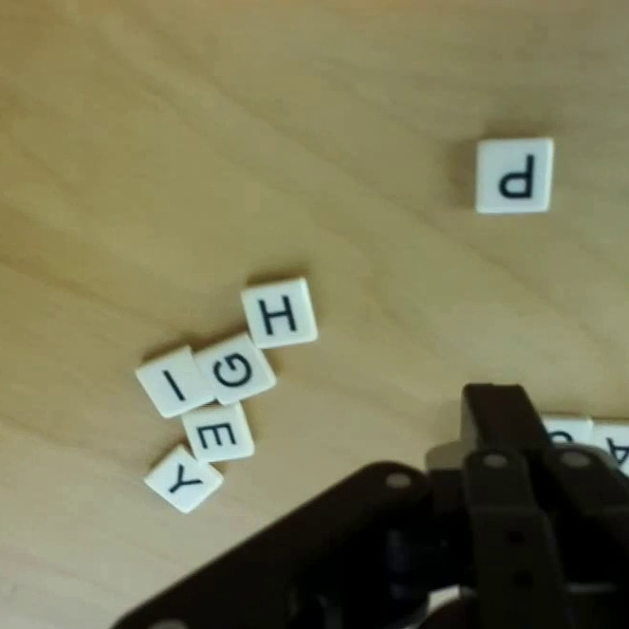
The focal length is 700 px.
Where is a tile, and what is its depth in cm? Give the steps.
Position in the image: (511, 159)
Edge pixels: (476, 175), (551, 175)
Size in pixels = 551 − 476 = 75 px
Actual size ≈ 1.9 cm
Depth = focal length × actual size / size in pixels = 700 × 1.9 / 75 = 17.7 cm
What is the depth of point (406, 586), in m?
0.123
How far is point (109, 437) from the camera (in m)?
0.224
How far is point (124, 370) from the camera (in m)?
0.214
